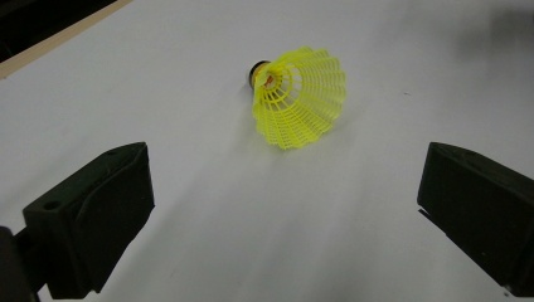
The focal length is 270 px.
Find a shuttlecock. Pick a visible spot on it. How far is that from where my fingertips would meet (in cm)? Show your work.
Where the fingertips would meet: pixel (291, 166), depth ≈ 11.2 cm
Shuttlecock: pixel (296, 95), depth ≈ 20.6 cm
Ahead = object depth - fingertip depth = 20.6 - 11.2 = 9.4 cm
Right of the fingertips ≈ 1.3 cm
Down from the fingertips ≈ -4.8 cm
Distance = sqrt(ahead^2 + right^2 + down^2) = sqrt(9.4^2 + 1.3^2 + (-4.8)^2) = 10.6 cm
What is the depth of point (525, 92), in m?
0.20
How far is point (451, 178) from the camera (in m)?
0.08
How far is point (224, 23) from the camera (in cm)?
31.4
